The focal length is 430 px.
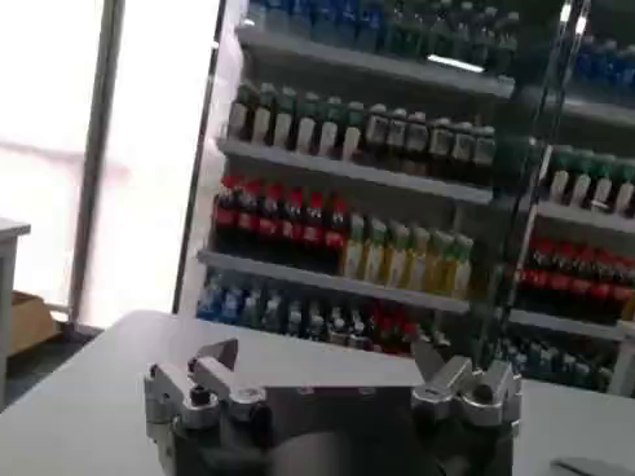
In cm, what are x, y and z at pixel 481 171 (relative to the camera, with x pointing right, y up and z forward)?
(54.6, 22.2, 144.3)

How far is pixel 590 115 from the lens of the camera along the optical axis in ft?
4.543

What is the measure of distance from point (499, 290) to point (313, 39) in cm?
98.2

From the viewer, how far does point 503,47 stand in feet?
4.571

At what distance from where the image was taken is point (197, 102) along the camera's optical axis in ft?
6.263

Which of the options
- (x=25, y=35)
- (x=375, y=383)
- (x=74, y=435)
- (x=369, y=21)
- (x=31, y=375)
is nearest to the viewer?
(x=74, y=435)

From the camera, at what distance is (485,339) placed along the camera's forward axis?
1.307m

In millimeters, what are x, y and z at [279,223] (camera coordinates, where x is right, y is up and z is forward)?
(-121, 47, 1356)

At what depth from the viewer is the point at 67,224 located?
6.429 ft

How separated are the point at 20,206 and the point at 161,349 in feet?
6.284

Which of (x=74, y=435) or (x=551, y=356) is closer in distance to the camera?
(x=74, y=435)

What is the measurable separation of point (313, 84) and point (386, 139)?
426 mm

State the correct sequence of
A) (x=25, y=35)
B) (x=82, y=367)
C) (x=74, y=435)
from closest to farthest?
(x=74, y=435)
(x=82, y=367)
(x=25, y=35)

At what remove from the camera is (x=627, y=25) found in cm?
159.8

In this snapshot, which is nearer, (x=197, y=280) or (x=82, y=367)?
(x=82, y=367)

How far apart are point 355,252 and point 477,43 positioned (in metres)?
0.773

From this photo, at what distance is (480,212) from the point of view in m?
1.502

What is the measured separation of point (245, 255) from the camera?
4.428 ft

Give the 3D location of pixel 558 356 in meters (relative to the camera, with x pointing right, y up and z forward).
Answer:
(0.815, -0.402, 1.463)

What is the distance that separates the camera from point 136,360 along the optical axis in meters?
0.458

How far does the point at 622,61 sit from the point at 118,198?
2024 millimetres

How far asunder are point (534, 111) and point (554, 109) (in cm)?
5.0

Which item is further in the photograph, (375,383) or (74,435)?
(375,383)
